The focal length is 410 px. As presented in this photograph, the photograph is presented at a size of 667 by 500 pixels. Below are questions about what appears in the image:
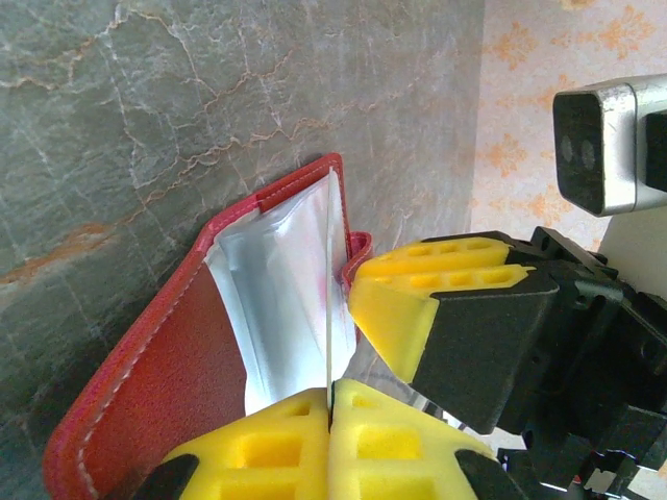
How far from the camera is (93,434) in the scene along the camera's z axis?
0.085 m

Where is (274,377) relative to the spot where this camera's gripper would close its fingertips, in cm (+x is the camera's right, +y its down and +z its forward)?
(-2.0, 0.9, 4.8)

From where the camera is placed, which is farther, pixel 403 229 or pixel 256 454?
pixel 403 229

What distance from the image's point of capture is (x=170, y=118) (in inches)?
4.13

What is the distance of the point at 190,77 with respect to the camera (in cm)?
10.9

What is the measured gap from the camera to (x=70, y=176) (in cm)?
8.4

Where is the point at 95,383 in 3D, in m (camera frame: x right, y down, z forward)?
(-0.050, 0.028, 0.086)

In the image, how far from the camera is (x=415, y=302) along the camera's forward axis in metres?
0.134

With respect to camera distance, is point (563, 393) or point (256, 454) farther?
point (563, 393)

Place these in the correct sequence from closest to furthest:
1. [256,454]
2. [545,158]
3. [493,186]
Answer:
[256,454]
[545,158]
[493,186]

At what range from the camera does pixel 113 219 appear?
0.308ft

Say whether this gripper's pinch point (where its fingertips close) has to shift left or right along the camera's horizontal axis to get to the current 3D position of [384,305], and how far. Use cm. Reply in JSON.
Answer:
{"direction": "right", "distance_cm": 1.9}

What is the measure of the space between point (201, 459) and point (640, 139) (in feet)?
0.468

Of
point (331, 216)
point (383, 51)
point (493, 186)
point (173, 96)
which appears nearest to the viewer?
point (173, 96)

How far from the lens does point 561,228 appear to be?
0.569 metres

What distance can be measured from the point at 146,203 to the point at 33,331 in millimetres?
37

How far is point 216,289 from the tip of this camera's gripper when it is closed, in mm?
52

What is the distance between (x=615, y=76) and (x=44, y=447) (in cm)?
64.8

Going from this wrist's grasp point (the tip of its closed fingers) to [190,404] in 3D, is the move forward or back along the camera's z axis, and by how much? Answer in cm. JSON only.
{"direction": "forward", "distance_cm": 2.0}

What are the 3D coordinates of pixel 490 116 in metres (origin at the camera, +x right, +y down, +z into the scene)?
(0.230, -0.191, 0.579)

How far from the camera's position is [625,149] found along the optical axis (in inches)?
4.83

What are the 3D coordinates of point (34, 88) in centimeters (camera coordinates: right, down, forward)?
(-5.6, -3.1, 7.7)

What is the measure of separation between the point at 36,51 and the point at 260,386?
112 millimetres

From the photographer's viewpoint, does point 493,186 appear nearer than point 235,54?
No

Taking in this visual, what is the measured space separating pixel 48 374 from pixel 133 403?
20 millimetres

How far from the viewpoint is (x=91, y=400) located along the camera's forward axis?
0.084 m

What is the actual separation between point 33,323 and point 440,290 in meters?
0.112
